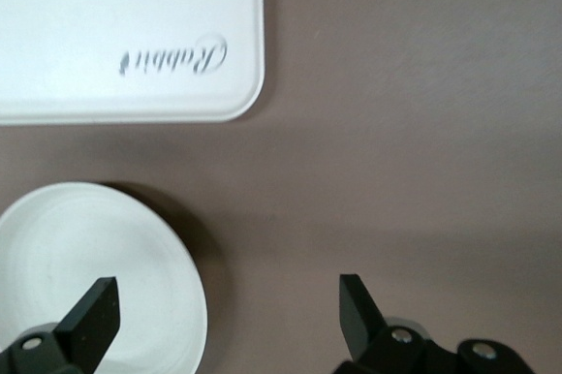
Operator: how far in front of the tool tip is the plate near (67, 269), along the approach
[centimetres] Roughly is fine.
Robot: roughly 14 centimetres
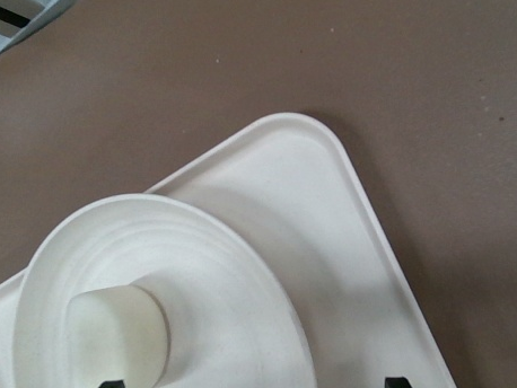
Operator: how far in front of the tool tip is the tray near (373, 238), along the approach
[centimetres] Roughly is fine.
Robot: roughly 5 centimetres
